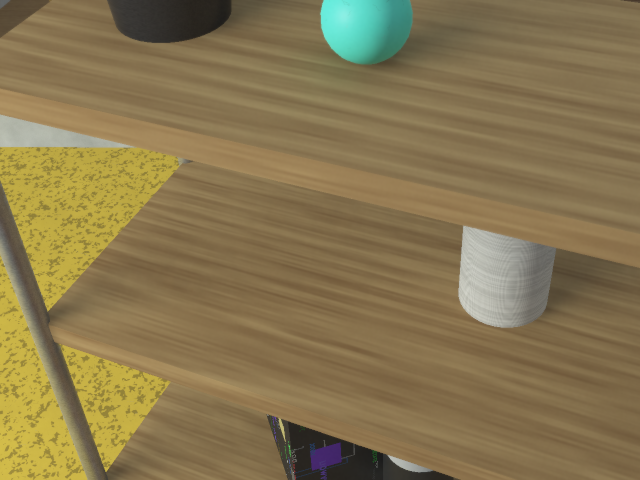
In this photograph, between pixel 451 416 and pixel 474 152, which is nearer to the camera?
pixel 474 152

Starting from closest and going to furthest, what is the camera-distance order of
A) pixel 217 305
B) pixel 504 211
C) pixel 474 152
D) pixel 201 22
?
1. pixel 504 211
2. pixel 474 152
3. pixel 201 22
4. pixel 217 305

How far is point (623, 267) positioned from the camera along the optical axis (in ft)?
1.724

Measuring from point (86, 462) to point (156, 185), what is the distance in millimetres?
611

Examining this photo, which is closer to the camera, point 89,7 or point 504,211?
point 504,211

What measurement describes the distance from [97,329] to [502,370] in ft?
0.741

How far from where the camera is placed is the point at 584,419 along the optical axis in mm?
446

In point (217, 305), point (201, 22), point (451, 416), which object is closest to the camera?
point (201, 22)

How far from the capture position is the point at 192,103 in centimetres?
38.2

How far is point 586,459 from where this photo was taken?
42.9cm

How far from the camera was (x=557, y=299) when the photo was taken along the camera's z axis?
509 mm

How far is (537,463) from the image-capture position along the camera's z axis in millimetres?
429

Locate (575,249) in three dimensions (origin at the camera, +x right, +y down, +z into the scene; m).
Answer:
(0.092, 0.003, 0.322)

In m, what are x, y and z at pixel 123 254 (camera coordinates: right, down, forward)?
(-0.122, 0.009, 0.556)

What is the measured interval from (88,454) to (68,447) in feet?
0.954

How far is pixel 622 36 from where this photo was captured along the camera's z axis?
0.405m

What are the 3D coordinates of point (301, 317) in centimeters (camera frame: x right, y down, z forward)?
(-1.0, 4.4, 50.8)

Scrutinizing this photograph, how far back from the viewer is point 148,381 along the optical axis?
920 mm

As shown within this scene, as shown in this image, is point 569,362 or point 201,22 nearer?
point 201,22

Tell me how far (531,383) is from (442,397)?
47 mm

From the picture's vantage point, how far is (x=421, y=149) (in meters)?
0.349

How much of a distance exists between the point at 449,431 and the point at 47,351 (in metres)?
0.239

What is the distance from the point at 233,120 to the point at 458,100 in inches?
3.69
